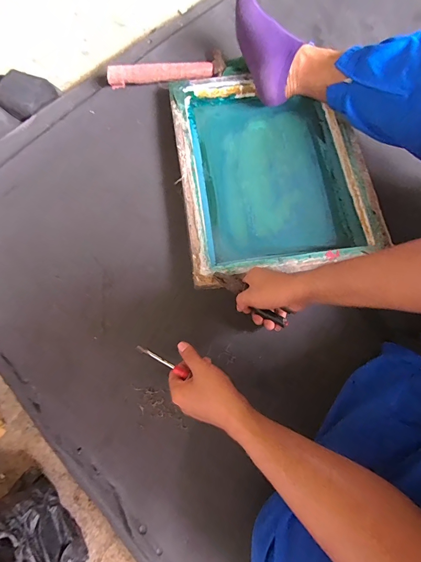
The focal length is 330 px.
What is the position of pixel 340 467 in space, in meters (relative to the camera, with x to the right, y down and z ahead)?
(0.144, 0.207, 0.365)

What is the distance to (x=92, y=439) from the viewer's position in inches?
19.82

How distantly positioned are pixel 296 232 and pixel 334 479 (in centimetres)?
41.2

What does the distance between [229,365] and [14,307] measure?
0.380 metres

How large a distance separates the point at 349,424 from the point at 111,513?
375mm

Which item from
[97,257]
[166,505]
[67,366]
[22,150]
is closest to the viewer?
[166,505]

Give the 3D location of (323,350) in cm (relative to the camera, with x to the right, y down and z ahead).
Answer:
(19.3, 11.9, 56.0)

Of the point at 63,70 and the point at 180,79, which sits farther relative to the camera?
the point at 63,70

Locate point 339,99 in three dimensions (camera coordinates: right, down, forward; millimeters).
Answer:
(237, -334, 604)

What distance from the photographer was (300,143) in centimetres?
68.4

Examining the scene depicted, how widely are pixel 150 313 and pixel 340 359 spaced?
337 millimetres

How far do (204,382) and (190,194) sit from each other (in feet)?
1.163

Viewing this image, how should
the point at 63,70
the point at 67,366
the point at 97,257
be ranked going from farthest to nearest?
the point at 63,70
the point at 97,257
the point at 67,366

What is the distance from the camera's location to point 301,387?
1.784 feet

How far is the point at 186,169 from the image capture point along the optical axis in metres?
0.638

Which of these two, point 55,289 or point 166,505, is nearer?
point 166,505

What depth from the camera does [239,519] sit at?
18.94 inches

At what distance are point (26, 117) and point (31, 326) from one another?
49.9cm

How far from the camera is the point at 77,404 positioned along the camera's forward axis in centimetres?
51.7

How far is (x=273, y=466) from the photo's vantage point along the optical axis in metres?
0.372

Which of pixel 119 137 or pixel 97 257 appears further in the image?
pixel 119 137

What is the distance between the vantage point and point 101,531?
21.08 inches

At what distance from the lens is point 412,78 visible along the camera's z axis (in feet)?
1.686
